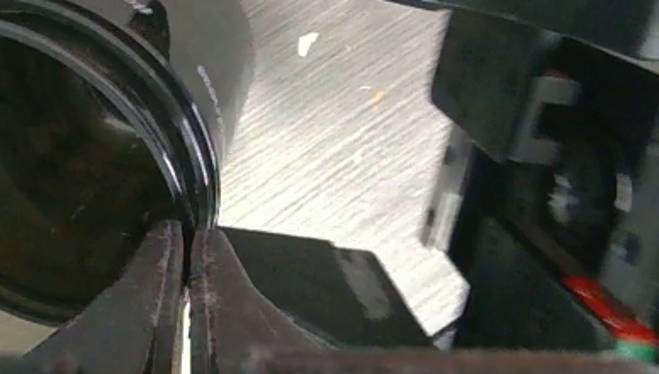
Tell me the distance from the viewpoint to point 352,271. Reply in plain English.
Answer: The camera is 21.9cm from point 352,271.
depth from camera for point 411,243
Reply in plain English.
Answer: It's 37.6cm away.
Point 38,175 closer than point 423,51?
Answer: yes
